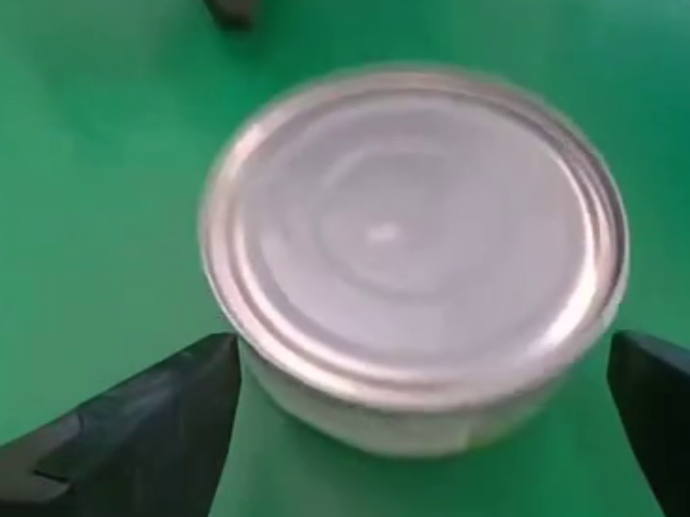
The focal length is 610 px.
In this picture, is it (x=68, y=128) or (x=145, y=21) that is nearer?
(x=68, y=128)

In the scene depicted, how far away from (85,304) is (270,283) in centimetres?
7.1

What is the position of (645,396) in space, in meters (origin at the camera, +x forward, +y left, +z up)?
(0.092, -0.047, -0.021)

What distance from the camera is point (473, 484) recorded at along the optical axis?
12.8 cm

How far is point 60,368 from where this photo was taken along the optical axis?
0.15 m

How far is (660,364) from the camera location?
0.287 feet

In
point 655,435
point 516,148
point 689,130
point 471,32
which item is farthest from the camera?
point 471,32

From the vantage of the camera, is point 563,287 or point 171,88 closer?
point 563,287

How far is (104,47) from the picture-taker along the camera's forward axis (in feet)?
0.70

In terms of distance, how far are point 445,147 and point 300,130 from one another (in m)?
0.03

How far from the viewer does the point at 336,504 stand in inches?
4.99

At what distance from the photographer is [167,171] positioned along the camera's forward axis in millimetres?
181

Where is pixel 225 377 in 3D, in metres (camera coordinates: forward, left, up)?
(0.100, 0.019, -0.019)

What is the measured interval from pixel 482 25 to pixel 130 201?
13.6cm

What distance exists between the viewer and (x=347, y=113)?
0.13 metres

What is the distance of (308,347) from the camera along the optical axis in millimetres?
103

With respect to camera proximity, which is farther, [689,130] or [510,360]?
[689,130]

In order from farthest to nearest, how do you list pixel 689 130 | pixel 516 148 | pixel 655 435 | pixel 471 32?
pixel 471 32
pixel 689 130
pixel 516 148
pixel 655 435

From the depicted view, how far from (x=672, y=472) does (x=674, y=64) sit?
16.5 centimetres

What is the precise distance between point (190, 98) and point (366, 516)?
139mm

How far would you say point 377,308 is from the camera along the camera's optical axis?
4.20 inches

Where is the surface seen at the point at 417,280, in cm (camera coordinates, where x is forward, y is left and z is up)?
(10.9, -1.3, -0.4)

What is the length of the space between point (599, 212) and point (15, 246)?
14.8 cm
